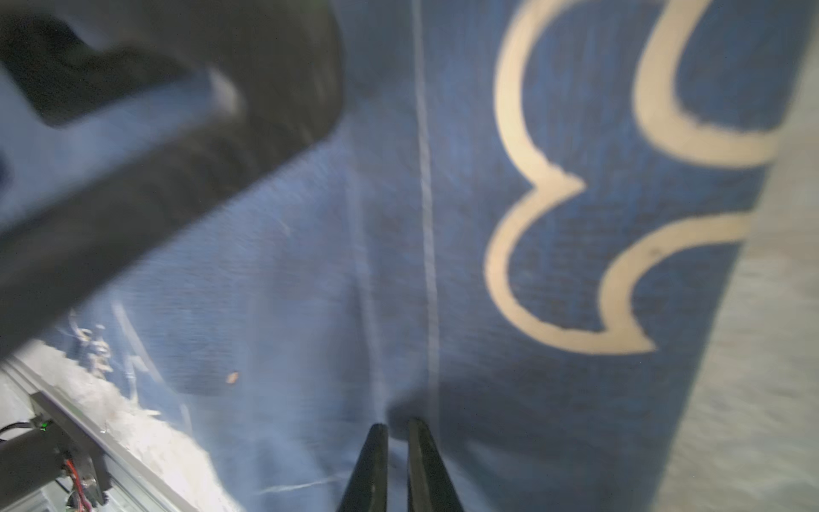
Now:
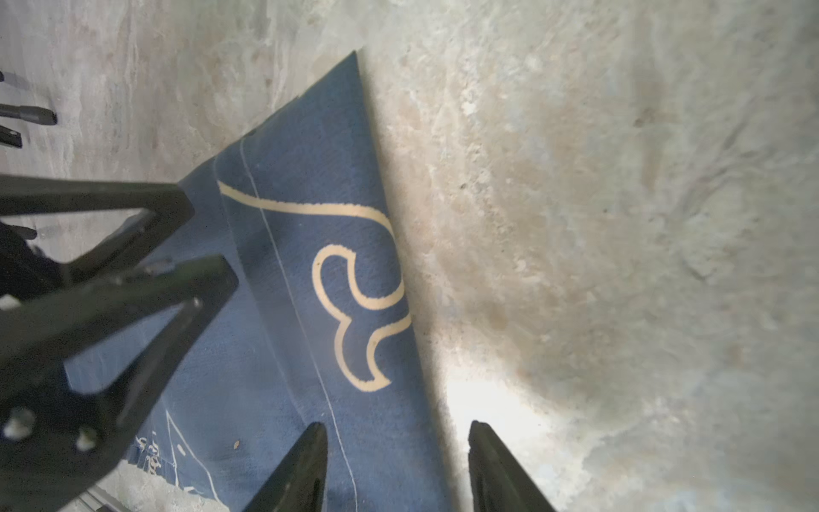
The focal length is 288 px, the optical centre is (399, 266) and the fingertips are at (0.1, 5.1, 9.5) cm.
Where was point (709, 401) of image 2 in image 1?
out of view
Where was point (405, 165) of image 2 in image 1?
out of view
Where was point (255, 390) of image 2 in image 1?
[279, 297]
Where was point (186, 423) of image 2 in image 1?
[151, 329]
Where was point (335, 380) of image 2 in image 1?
[464, 303]
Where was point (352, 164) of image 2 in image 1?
out of view
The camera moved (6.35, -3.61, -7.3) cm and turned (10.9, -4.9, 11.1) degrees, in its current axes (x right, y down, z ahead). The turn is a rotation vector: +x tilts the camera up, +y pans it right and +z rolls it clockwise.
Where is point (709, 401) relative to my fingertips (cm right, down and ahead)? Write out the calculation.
Same point in image 1: out of view, so can't triangulate
Depth ≈ 8.7 cm
Right of the camera ≈ 9.4 cm
Down from the camera ≈ 3.8 cm
From the fingertips = (right, down, depth) − fingertips = (9.4, 3.8, 8.7) − (0.1, 5.1, 9.5) = (9.3, -1.3, -0.8) cm
Between the fingers? no
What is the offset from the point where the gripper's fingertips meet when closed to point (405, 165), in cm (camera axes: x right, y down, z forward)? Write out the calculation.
Same point in image 1: out of view, so can't triangulate
Depth ≈ 12.6 cm
Right of the camera ≈ 0.3 cm
Down from the camera ≈ -4.1 cm
From the fingertips = (right, down, depth) − fingertips = (0.3, -4.1, 12.6) − (0.1, 5.1, 9.5) = (0.2, -9.2, 3.1) cm
Between the fingers? no
